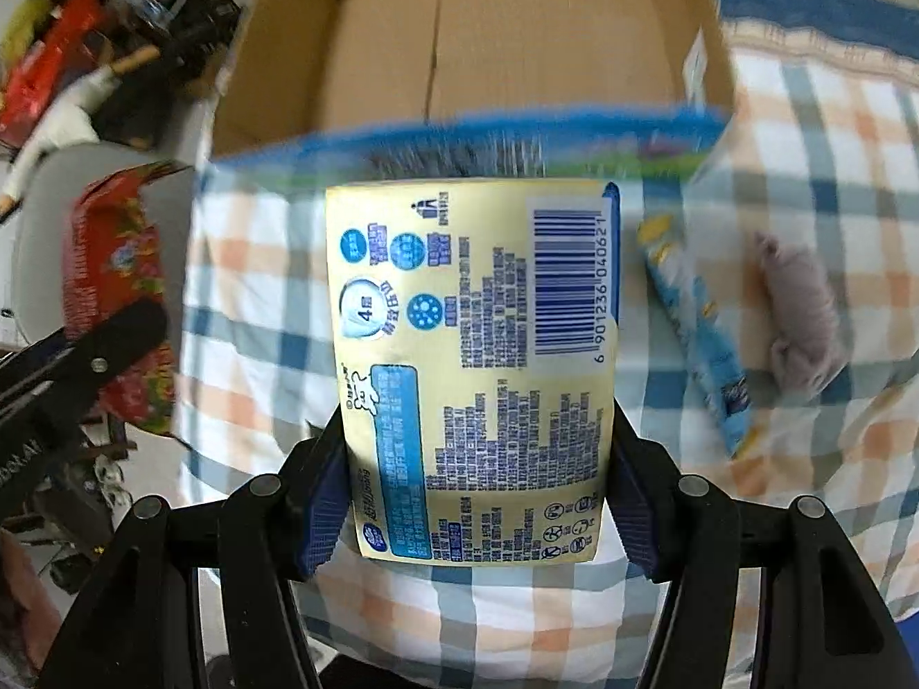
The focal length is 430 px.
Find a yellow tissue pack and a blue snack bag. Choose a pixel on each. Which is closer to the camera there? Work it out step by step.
Yellow tissue pack: pixel (482, 361), depth ≈ 8.1 cm
Blue snack bag: pixel (696, 333), depth ≈ 27.2 cm
Compare the depths: 8.1 < 27.2
Answer: yellow tissue pack
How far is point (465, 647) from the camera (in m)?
0.281
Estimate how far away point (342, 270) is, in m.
0.083
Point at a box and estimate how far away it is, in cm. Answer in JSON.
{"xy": [502, 35], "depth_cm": 33.6}
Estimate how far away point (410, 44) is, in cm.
35.7
